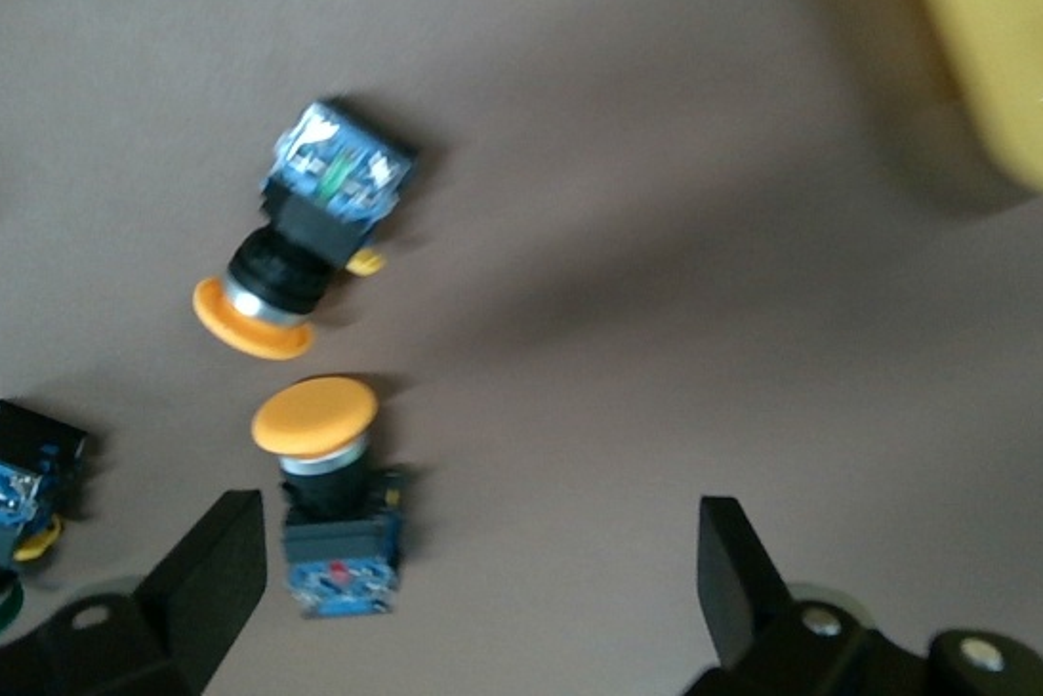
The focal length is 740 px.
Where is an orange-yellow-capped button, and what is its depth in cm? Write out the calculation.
Pixel: (313, 418)
Edge pixels: (257, 446), (370, 389)
Size in the image = sqrt((370 - 257)^2 + (446 - 389)^2) = 127 px
True size: about 3.9 cm
Distance from the camera = focal length * true size / size in the image = 740 * 3.9 / 127 = 22.7 cm
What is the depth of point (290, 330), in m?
0.228
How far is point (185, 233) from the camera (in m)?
0.243
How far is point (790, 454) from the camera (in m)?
0.270
